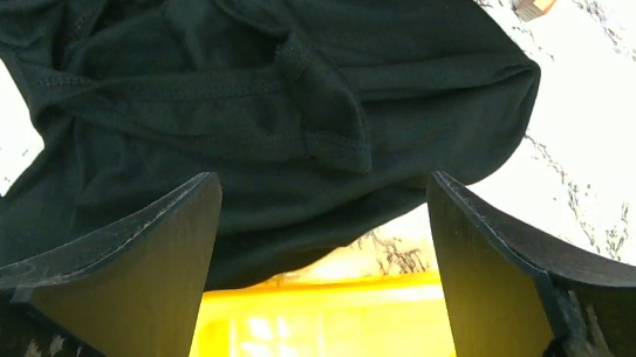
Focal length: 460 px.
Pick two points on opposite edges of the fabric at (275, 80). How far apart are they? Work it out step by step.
Physical size ~ 31.8 cm
Edge pixels: (15, 80), (538, 80)
Size in pixels = 538 - 15 = 523 px
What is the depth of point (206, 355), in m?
0.242
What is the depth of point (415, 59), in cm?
27.7
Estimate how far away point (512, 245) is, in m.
0.085
